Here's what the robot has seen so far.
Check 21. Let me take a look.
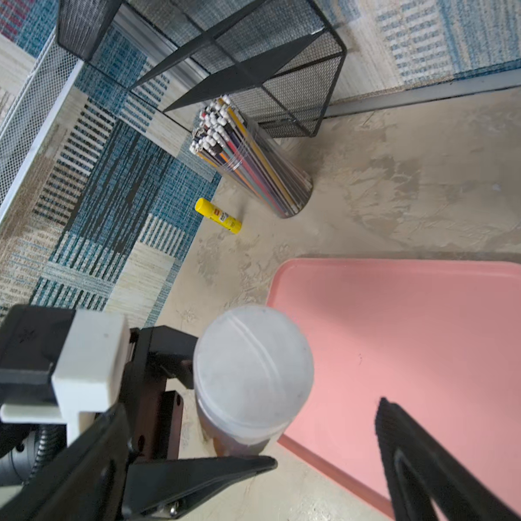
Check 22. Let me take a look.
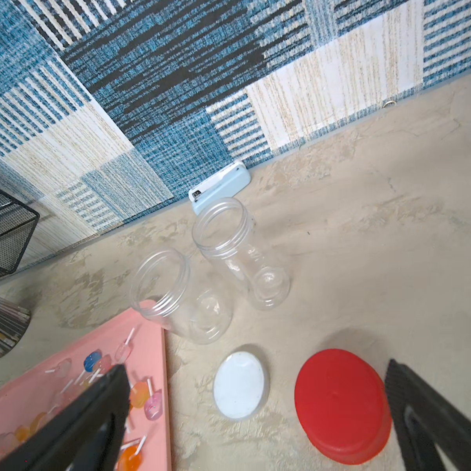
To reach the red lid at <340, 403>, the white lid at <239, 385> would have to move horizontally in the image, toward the right.
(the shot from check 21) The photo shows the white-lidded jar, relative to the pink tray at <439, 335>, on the left.
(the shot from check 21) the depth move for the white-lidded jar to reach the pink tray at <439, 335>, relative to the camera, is farther
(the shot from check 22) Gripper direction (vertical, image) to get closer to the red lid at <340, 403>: down.
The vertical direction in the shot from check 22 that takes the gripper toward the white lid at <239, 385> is down.
